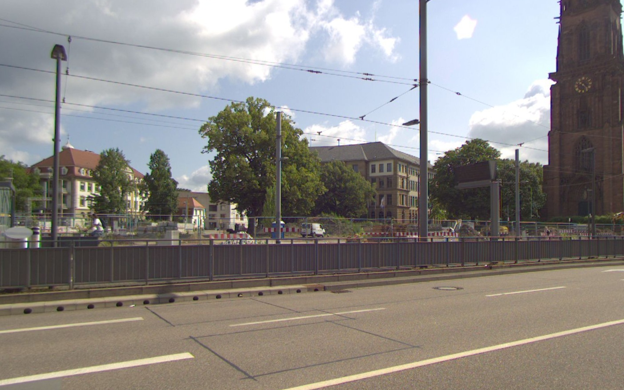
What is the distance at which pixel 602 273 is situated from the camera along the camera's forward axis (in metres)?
13.2

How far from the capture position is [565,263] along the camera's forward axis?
54.6 ft

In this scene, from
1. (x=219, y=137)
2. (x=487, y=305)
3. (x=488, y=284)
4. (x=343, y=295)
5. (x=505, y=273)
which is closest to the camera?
(x=487, y=305)

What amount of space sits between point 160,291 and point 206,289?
0.95 meters

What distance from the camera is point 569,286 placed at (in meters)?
10.3

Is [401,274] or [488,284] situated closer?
[488,284]

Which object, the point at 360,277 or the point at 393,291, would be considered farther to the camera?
the point at 360,277

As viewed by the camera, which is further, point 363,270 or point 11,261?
point 363,270

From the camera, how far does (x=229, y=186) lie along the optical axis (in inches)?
2586

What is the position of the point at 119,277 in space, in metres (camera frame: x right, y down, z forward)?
(-4.07, 1.68, 9.23)

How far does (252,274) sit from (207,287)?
4.38 ft

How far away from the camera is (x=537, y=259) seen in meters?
16.4

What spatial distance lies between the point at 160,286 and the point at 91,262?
4.72 feet

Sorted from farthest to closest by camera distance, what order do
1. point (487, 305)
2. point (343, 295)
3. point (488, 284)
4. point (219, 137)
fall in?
point (219, 137)
point (488, 284)
point (343, 295)
point (487, 305)

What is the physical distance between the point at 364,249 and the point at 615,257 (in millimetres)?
13233

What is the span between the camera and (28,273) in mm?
8321

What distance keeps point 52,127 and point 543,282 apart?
1179 centimetres

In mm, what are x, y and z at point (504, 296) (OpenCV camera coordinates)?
(3972, 2005, 8910)

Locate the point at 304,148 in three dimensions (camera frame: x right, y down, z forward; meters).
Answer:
(-1.21, -7.43, 72.81)

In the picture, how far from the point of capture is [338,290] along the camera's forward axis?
10.2m

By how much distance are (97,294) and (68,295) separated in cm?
50

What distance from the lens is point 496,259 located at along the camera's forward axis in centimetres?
1530

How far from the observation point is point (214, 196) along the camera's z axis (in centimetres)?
6745
